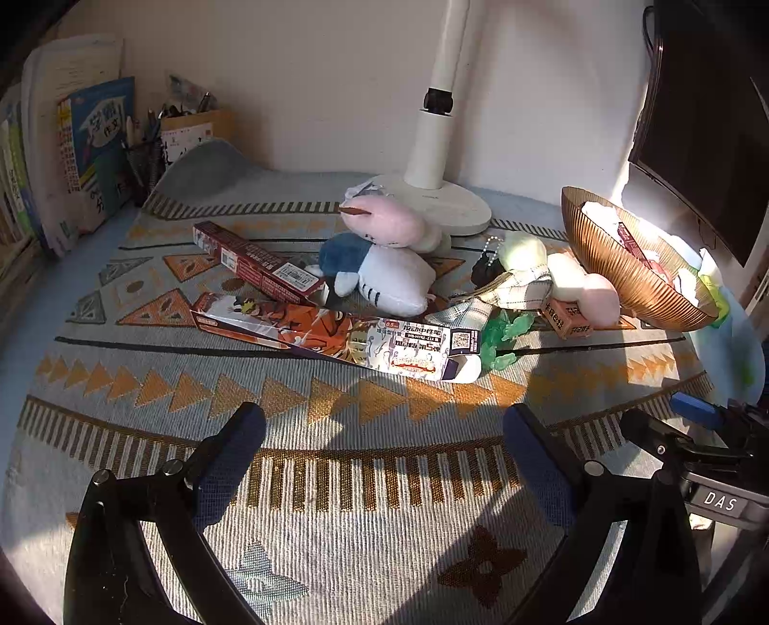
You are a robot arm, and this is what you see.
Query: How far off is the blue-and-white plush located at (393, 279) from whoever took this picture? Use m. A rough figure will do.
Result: 0.17 metres
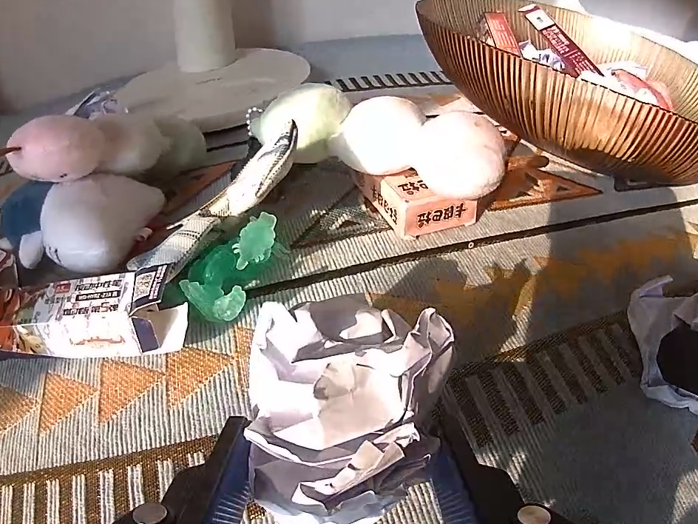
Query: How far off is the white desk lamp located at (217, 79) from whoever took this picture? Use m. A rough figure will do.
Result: 0.30 metres
